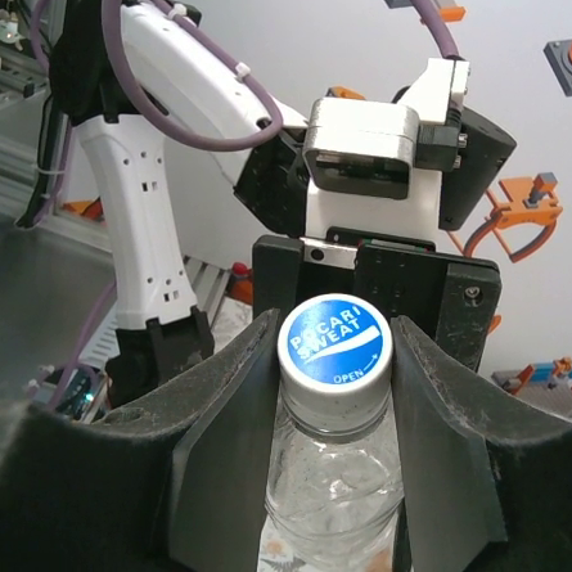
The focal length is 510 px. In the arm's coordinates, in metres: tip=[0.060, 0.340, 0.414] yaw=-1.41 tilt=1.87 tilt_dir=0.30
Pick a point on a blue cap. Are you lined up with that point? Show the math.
Blue cap: at (334, 341)
Spot straight below the gripper: below the picture
Gap right in the picture: about -0.005 m
Gap up in the picture: about -0.022 m, after correcting for the viewing angle (in raw pixels, the point is above the landing spot)
Picture right, in the arm's axes = (cos(yaw), sin(yaw)) = (cos(-1.41), sin(-1.41)) = (0.160, -0.987)
Picture up, in the arm's axes = (-sin(yaw), cos(yaw)) = (0.987, 0.160)
Move = gap right * picture right + gap up * picture up = -0.005 * (0.160, -0.987) + (-0.022) * (0.987, 0.160) = (-0.023, 0.001) m
New position = tip + move = (0.060, 0.340) + (-0.023, 0.001) = (0.037, 0.341) m
Distance to move = sqrt((-0.023)^2 + 0.001^2) = 0.023 m
Lined up (within 0.02 m)? 0.023 >= 0.02, so no
